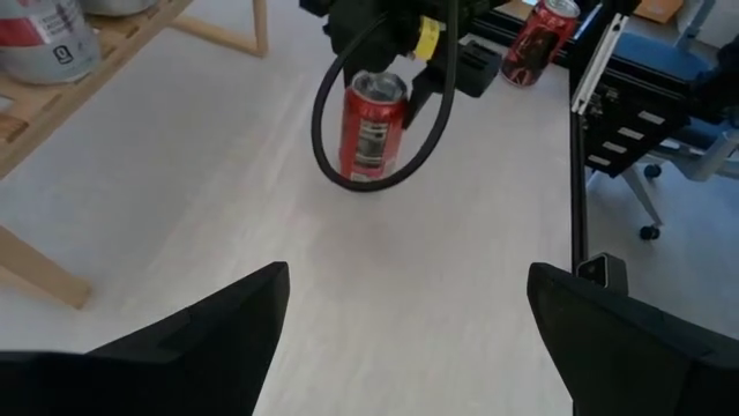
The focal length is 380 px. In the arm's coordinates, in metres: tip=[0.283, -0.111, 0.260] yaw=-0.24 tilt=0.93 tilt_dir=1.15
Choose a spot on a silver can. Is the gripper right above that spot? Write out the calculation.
Silver can: pixel (50, 46)
Where the gripper would land: (315, 390)
Offset right in the image ≈ -0.183 m
Offset up in the image ≈ 0.152 m
Image right, in the arm's axes = (cos(yaw), sin(yaw)) = (cos(-0.24), sin(-0.24)) = (0.971, -0.238)
Image up, in the arm's axes = (-sin(yaw), cos(yaw)) = (0.238, 0.971)
Move = offset right × image right + offset up × image up = -0.183 × (0.971, -0.238) + 0.152 × (0.238, 0.971) = (-0.142, 0.191) m
New position = tip + move = (0.283, -0.111) + (-0.142, 0.191) = (0.141, 0.080) m
Length of the move = √((-0.142)² + 0.191²) = 0.238 m
Lined up (within 0.02 m)? 0.238 ≥ 0.02, so no
